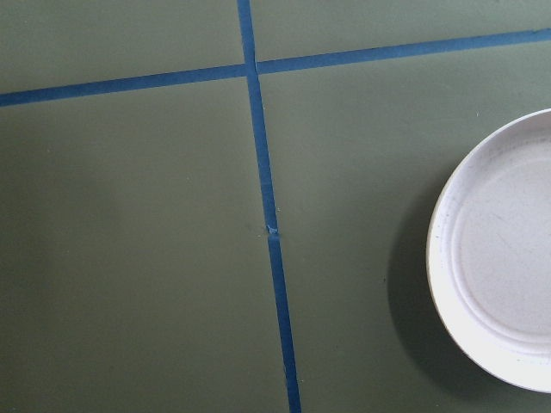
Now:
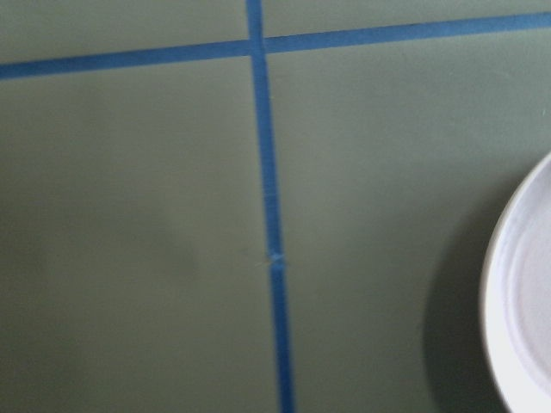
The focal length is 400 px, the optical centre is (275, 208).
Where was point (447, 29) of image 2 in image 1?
[399, 51]
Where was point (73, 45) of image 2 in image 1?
[110, 72]
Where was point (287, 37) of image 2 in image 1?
[275, 61]
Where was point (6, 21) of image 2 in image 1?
[57, 55]
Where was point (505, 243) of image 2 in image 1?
[446, 215]
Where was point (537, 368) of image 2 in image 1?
[474, 311]
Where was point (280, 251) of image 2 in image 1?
[275, 226]
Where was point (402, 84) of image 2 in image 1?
[365, 95]
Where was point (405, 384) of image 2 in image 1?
[374, 326]
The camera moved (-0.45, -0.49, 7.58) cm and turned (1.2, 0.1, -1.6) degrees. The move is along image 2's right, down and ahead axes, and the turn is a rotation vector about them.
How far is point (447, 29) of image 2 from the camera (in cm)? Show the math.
Same point in image 1: (399, 51)
Lens distortion: small
Without the rotation = (399, 51) rotated by (-1.2, -0.1, 1.6) degrees = (401, 64)
Disparity in x = 401 - 447 = -46 px
Pixels from centre = 401 - 275 = 126 px
Depth = (focal length · move right - pixels from centre · move ahead) / disparity = (400 · (-0.45) - 126 · 7.58) / (-46) = (-180 - 955.08) / (-46) = -1135.08 / (-46) = 24.7 cm
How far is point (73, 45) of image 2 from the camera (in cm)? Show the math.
Same point in image 1: (110, 72)
Lens distortion: small
Without the rotation = (110, 72) rotated by (-1.2, -0.1, 1.6) degrees = (114, 77)
Disparity in x = 114 - 73 = 41 px
Pixels from centre = 114 - 275 = -161 px
Depth = (focal length · move right - pixels from centre · move ahead) / disparity = (400 · (-0.45) - (-161) · 7.58) / 41 = (-180 - (-1220.38)) / 41 = 1040.38 / 41 = 25.4 cm
